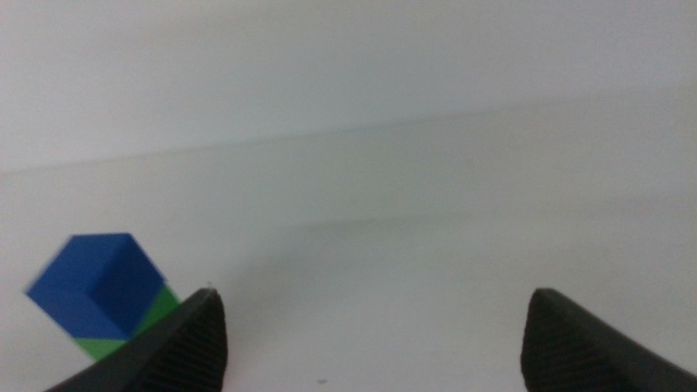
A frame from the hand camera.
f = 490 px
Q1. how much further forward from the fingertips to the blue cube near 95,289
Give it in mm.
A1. 152

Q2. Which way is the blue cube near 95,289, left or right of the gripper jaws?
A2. left

